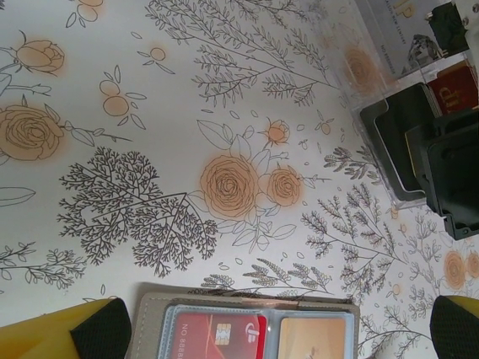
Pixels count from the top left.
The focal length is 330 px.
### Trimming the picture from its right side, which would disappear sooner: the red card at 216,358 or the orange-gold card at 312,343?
the orange-gold card

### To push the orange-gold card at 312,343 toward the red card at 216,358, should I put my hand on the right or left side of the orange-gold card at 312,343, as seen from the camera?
right

